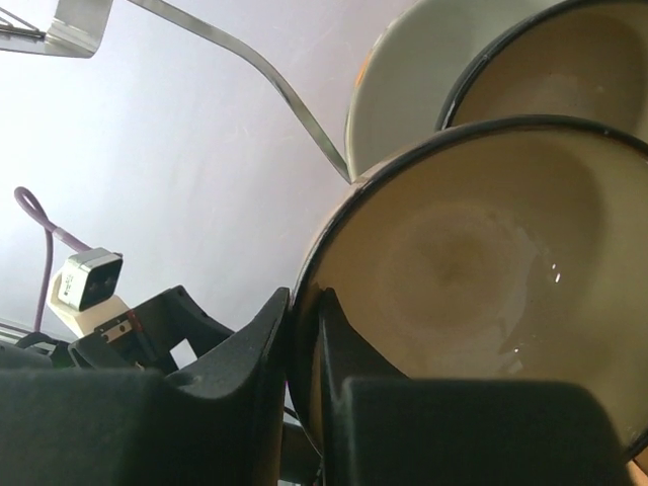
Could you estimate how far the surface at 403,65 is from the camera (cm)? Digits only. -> 23.2
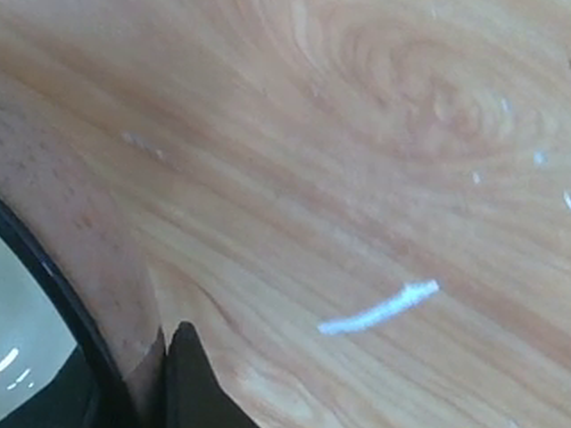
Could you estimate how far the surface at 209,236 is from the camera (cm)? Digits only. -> 20.7
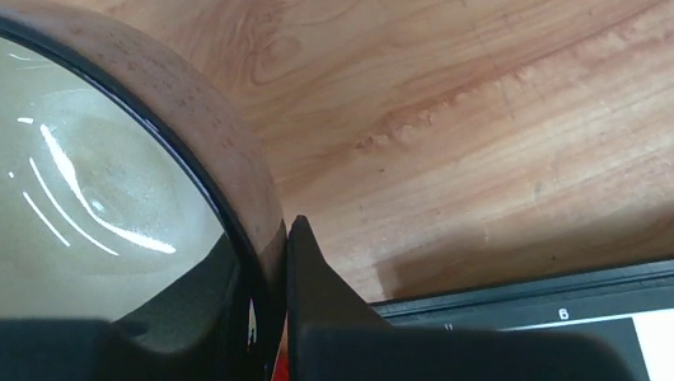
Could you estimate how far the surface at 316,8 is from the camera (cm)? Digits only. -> 19.5
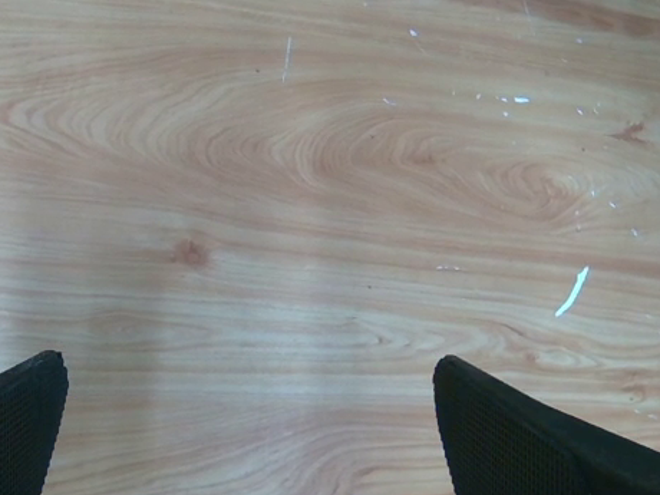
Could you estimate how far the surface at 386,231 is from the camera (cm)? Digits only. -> 31.1
